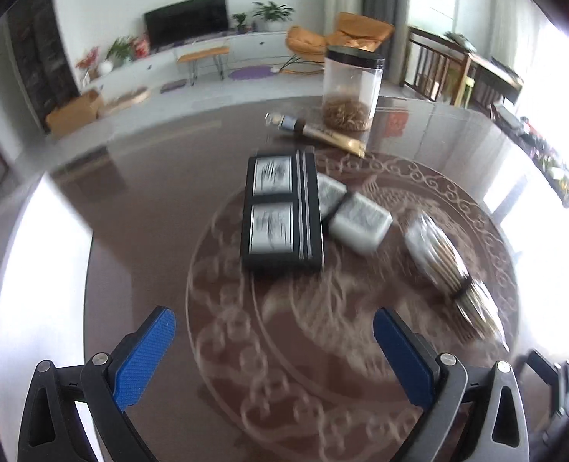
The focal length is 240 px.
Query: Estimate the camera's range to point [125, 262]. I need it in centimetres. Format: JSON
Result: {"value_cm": 19.0}
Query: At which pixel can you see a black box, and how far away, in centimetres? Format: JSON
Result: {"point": [282, 208], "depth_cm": 16.8}
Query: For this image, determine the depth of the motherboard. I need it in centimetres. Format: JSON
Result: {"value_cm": null}
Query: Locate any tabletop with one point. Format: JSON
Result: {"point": [144, 213]}
